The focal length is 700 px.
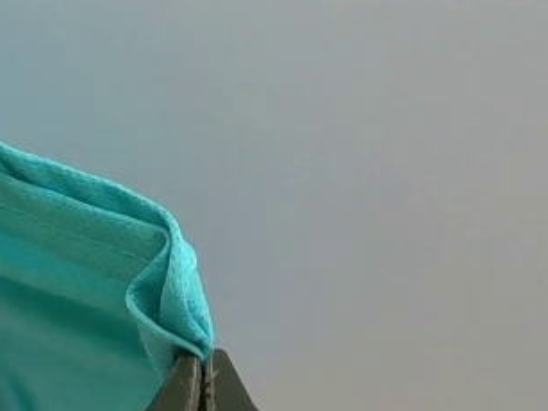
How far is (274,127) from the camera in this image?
1.353 feet

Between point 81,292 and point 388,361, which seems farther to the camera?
point 388,361

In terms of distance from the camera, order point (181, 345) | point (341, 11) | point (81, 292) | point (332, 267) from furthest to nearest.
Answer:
point (332, 267) → point (341, 11) → point (81, 292) → point (181, 345)

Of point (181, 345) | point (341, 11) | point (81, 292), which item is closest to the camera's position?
point (181, 345)

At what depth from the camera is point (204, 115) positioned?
42.5 centimetres

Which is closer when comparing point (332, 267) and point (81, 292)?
point (81, 292)

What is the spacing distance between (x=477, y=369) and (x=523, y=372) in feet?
0.081

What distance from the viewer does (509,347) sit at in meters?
0.400

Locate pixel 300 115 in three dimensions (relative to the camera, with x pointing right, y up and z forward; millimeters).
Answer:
(14, 50, 406)

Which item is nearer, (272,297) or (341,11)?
(341,11)

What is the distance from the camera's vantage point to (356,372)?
0.437 meters

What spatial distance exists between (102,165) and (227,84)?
0.105 m

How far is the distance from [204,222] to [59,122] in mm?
119

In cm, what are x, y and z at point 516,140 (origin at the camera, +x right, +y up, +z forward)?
(12.2, 3.2, 37.3)

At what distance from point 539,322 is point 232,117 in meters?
0.207

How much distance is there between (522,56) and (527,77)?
0.011 m

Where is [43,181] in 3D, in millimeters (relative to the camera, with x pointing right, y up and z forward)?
(-50, 5, 150)

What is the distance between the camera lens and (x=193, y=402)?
109mm

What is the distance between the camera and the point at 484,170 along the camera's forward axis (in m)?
0.381

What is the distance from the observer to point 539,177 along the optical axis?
37.4cm

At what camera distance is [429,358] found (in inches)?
16.42

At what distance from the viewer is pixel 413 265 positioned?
1.330 feet

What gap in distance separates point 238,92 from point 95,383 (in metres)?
0.263
